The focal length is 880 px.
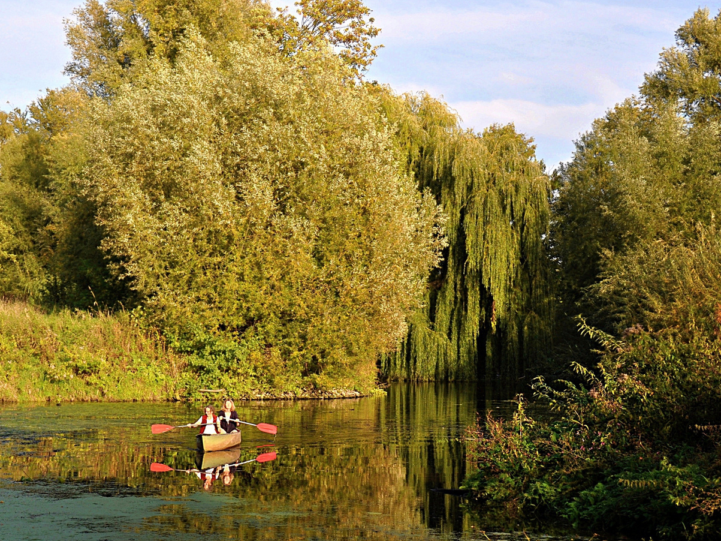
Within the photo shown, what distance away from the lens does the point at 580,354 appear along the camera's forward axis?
95.1 feet

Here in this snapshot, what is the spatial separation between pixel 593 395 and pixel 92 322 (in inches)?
649

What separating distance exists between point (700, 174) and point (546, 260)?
231 inches

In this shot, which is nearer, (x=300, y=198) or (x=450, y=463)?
(x=450, y=463)

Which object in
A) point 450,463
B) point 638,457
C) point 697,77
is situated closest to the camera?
point 638,457

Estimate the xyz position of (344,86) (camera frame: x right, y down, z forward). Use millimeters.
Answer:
(-533, -6053, 28870)

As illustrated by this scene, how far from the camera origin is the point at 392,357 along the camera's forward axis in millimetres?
30969

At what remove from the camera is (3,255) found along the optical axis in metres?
38.0

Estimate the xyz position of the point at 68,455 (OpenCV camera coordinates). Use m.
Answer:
(-5.22, 3.30, 15.69)

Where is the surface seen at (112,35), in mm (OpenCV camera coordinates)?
(-11346, -10754, 39952)

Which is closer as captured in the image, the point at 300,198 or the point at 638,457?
the point at 638,457

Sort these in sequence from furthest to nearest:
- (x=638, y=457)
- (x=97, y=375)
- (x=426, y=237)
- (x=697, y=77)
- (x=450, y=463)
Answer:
(x=697, y=77) → (x=426, y=237) → (x=97, y=375) → (x=450, y=463) → (x=638, y=457)

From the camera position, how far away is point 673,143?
30171 millimetres

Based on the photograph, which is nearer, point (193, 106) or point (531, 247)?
point (193, 106)

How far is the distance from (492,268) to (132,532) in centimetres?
2153

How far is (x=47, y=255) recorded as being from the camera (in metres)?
39.1

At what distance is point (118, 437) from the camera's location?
17803 mm

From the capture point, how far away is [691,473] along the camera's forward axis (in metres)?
9.95

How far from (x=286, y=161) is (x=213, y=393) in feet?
23.5

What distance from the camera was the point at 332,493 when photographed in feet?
43.1

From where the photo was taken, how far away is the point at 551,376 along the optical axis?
97.6ft

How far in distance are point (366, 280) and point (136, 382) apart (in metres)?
7.16

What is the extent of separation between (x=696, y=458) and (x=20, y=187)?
38.0 m
